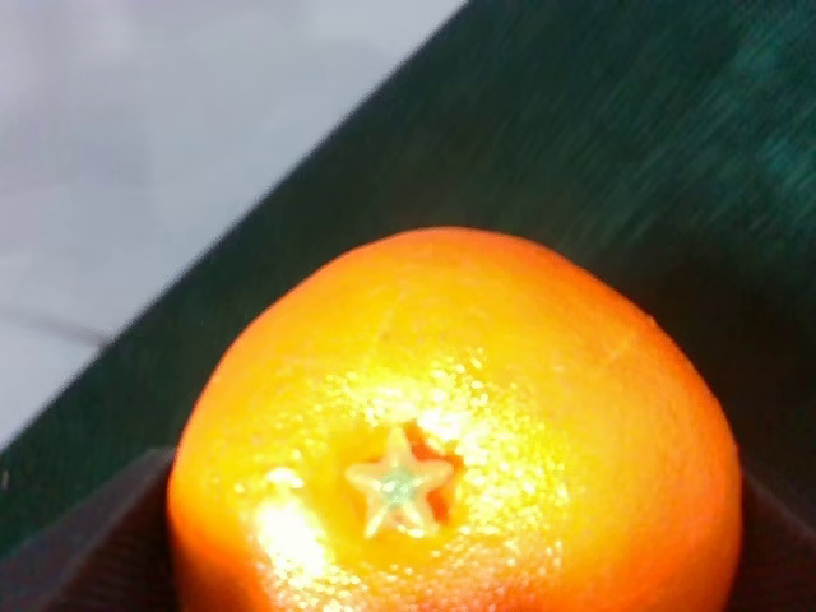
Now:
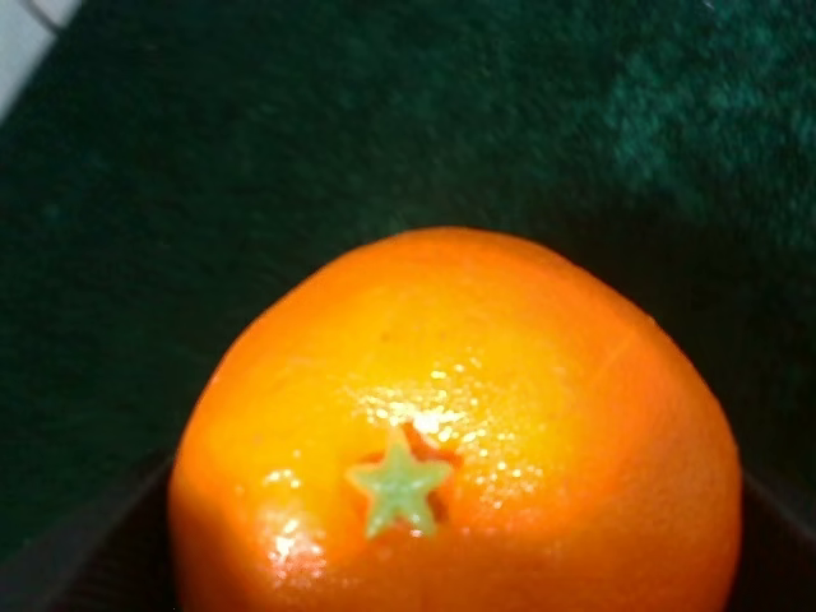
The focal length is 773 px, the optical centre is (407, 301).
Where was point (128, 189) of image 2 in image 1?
out of view
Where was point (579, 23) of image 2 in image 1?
out of view
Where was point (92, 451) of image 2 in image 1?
out of view
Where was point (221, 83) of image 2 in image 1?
out of view
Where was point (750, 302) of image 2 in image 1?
out of view
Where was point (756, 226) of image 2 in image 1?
out of view
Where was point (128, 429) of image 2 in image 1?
out of view
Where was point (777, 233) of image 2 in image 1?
out of view
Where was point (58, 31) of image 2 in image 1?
out of view
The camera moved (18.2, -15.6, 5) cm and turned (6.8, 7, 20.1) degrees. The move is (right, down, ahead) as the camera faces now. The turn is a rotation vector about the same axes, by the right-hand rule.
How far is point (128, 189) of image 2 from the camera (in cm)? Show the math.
Same point in image 1: out of view, so can't triangulate
Depth ≈ 27.3 cm
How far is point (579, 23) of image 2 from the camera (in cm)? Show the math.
Same point in image 1: out of view, so can't triangulate
Depth ≈ 26.1 cm
